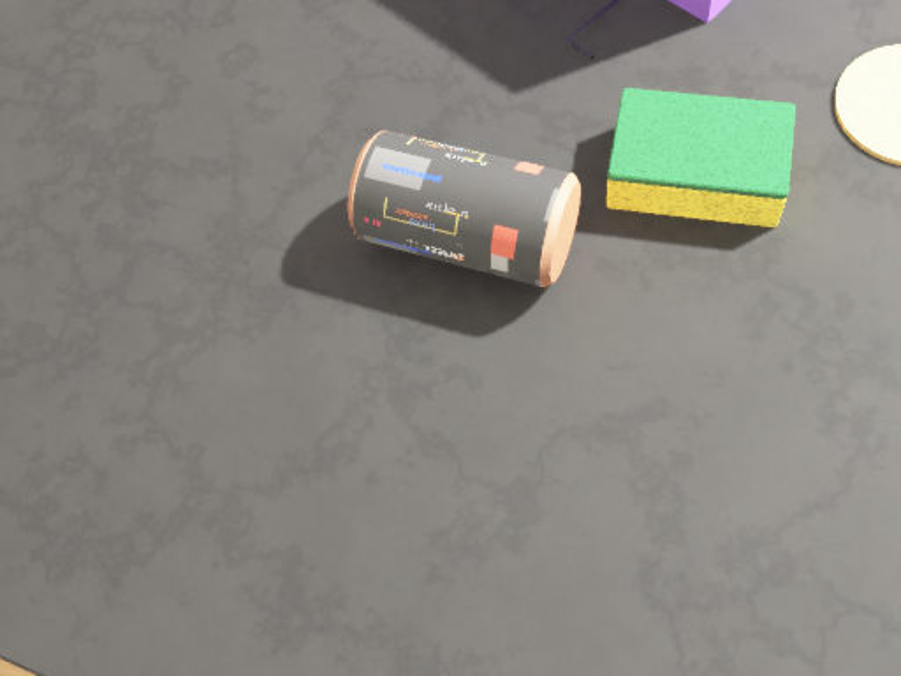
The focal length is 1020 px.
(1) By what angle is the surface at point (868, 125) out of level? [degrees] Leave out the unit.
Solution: 0
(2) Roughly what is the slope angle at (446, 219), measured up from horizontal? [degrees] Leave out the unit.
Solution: 46
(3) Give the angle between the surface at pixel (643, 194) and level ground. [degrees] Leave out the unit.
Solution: 89
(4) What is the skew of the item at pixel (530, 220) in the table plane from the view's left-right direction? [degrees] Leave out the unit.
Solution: 20
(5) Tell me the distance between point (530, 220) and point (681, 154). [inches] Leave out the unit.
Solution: 4.3
